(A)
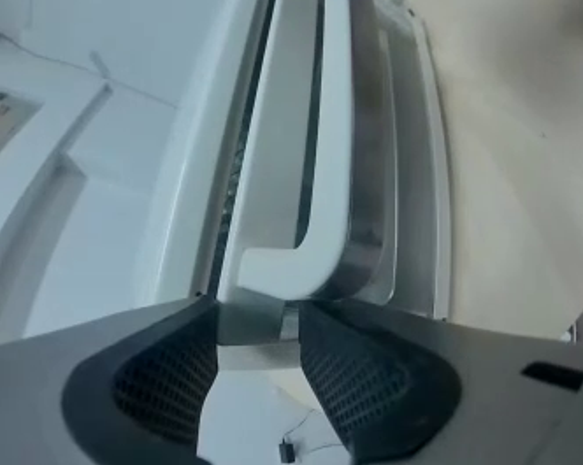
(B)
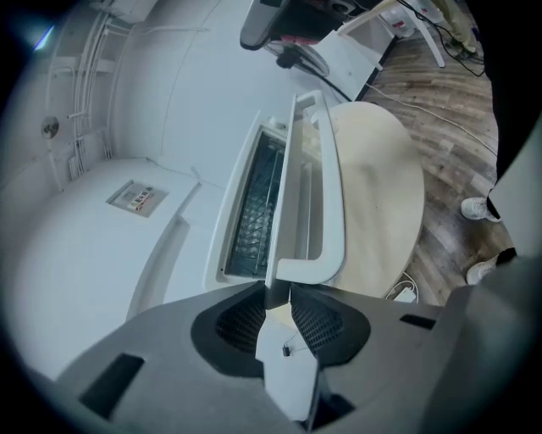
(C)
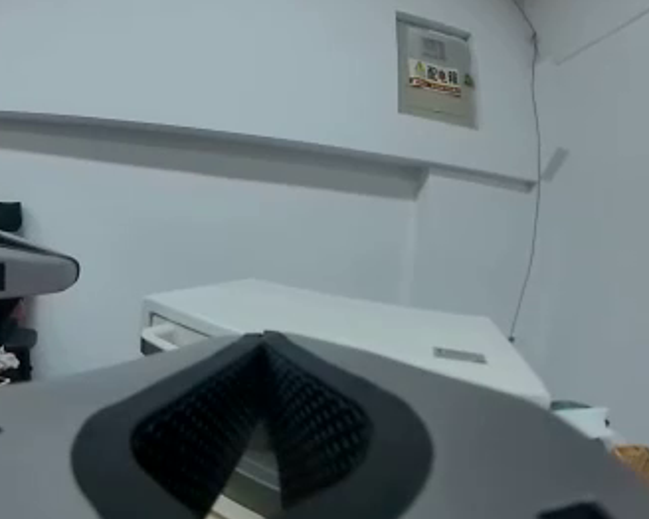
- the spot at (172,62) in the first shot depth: 128.5 cm
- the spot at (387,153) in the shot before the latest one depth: 22.5 cm
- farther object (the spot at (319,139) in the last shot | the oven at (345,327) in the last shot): The spot at (319,139) in the last shot
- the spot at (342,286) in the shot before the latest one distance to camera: 24.7 cm
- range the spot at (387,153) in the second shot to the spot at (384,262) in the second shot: 24.3 cm
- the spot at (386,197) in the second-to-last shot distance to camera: 21.6 cm
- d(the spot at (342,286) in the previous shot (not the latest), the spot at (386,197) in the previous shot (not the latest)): 21.5 cm
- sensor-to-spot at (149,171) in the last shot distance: 110.6 cm
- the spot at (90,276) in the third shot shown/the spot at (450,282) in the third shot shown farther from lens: The spot at (450,282) in the third shot shown
